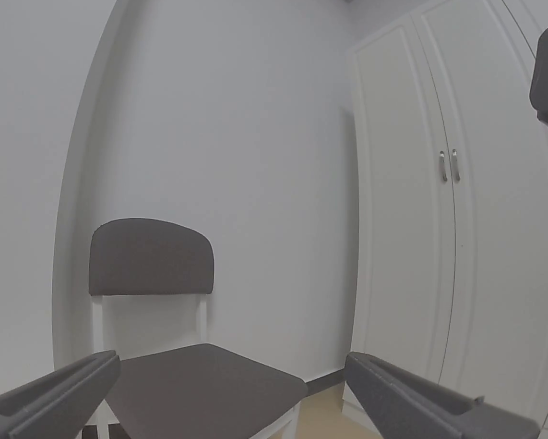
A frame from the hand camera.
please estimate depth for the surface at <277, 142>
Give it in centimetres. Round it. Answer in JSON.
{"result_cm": 111}
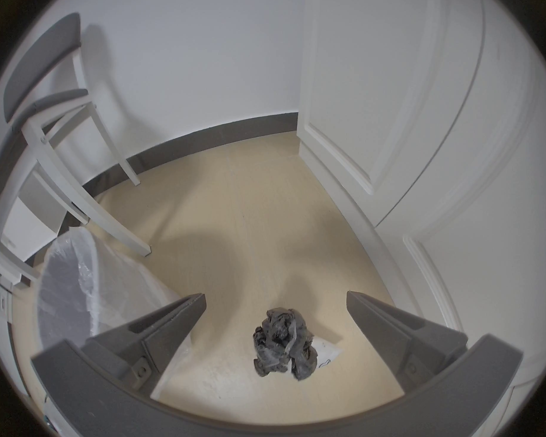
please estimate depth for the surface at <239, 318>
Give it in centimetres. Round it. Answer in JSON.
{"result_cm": 28}
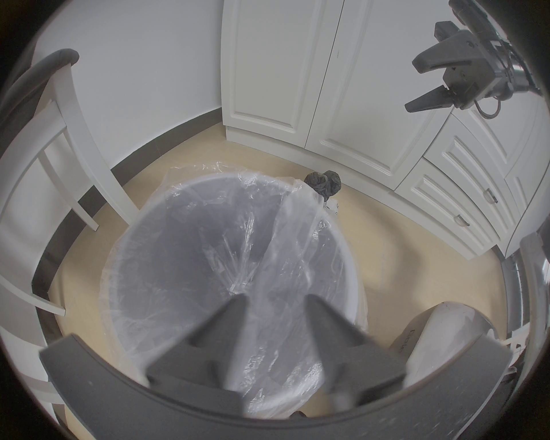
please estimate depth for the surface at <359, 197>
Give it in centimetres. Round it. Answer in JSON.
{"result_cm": 56}
